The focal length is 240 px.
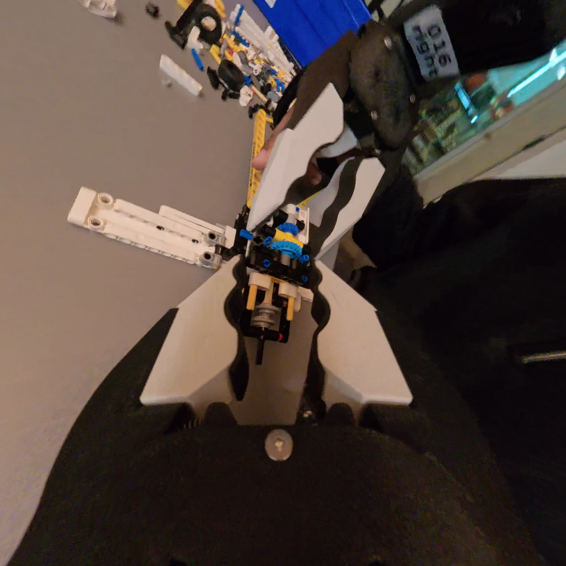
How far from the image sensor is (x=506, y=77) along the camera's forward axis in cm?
373.5

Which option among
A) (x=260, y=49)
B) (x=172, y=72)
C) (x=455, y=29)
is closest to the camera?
(x=455, y=29)

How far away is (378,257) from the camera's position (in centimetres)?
40.2

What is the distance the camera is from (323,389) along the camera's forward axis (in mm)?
74

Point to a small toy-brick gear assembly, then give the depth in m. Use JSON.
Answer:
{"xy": [277, 245], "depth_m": 0.154}

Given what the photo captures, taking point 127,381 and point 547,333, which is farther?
point 547,333

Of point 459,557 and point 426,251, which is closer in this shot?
point 459,557

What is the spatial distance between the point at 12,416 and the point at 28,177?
123mm

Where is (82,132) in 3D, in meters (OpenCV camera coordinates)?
(-0.135, -0.101, 0.159)

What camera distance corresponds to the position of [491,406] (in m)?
0.195

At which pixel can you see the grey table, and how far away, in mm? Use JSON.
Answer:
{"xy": [92, 138], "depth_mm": 162}

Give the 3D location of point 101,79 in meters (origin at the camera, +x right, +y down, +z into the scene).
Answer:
(-0.139, -0.155, 0.182)

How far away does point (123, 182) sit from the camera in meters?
0.165

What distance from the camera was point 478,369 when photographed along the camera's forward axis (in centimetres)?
21.5

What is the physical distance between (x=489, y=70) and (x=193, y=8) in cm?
31.4

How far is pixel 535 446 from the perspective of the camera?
172mm

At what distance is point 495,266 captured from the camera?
0.255 metres

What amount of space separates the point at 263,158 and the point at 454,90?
565.8 cm

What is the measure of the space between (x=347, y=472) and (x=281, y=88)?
0.435 metres
